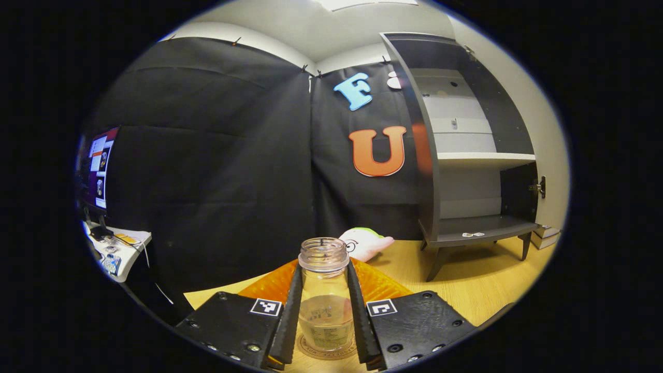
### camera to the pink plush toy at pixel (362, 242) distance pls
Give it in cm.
The depth is 44.5 centimeters.

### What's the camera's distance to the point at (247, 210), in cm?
I'd say 69.2 centimeters.

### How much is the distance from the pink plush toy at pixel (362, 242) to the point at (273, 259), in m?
I get 0.543 meters.

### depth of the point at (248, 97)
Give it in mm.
It's about 669 millimeters away.

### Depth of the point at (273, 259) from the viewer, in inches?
It's about 29.3 inches away.

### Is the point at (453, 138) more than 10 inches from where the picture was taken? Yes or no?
Yes

